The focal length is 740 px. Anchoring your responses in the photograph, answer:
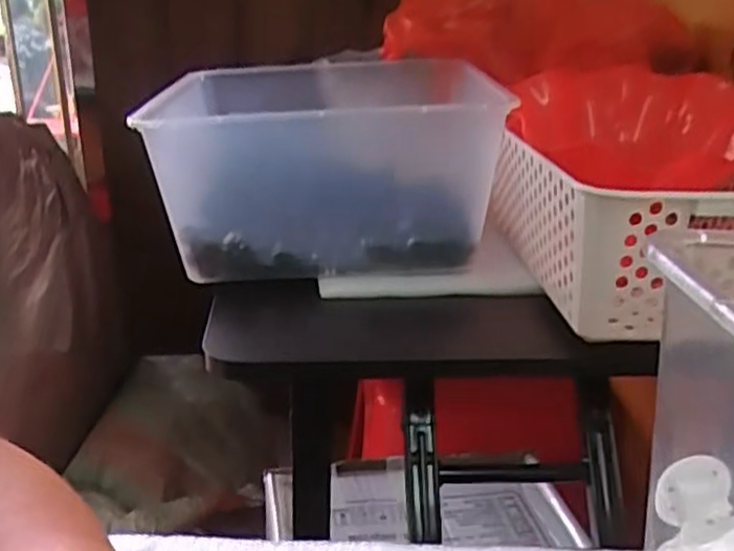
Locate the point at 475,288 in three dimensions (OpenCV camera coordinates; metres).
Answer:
(0.089, 0.011, 0.618)

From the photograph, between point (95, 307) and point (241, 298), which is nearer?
point (241, 298)

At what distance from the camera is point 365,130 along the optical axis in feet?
1.825

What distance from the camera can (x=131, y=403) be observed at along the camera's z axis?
1.193 m

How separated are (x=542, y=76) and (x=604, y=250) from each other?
28.0cm

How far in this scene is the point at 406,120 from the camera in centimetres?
55.1

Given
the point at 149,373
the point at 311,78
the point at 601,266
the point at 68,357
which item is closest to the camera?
the point at 601,266

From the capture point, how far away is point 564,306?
549 mm

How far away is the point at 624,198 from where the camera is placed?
471mm

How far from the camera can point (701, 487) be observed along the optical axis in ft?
0.997

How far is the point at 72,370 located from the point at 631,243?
0.843 meters

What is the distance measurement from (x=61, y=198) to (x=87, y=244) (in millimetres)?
70

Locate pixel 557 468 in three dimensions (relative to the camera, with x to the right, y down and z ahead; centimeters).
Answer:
(16.3, 16.5, 64.6)

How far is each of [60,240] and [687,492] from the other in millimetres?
904

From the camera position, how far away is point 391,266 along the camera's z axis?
61.2 centimetres

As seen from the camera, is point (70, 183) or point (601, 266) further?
point (70, 183)

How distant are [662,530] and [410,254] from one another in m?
0.330

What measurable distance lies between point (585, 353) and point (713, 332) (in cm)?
9.1

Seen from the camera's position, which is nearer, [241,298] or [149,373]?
[241,298]

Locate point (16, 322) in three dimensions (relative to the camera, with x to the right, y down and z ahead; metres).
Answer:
(-0.519, 0.069, 1.074)

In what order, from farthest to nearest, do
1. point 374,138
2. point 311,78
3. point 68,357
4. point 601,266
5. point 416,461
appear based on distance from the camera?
point 68,357 → point 311,78 → point 416,461 → point 374,138 → point 601,266

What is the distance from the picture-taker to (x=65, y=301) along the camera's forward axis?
1040 mm

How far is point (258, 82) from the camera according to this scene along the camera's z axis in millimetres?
820
